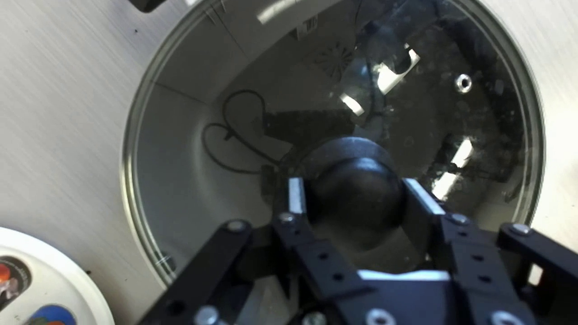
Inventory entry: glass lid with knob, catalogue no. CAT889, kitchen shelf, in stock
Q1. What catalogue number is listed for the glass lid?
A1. CAT889

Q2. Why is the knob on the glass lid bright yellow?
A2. The knob isn't yellow; it is black.

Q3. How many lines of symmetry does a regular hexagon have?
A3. A regular hexagon has six lines of symmetry.

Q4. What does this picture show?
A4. A black gripper is positioned around the dark knob of a round glass lid on a light metallic-looking surface, with part of a white object at the lower left.

Q5. Measure the straight-line distance from the spot at pixel (38,211) to the spot at pixel (116,163). Answer in m.
A5. Approx. 0.088 meters.

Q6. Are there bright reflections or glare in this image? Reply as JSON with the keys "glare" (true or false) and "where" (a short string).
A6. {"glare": true, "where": "on the glass lid"}

Q7. The spot at pixel (49,47) from the knob near (356,194), distance? Answer in m.
A7. Approx. 0.289 meters.

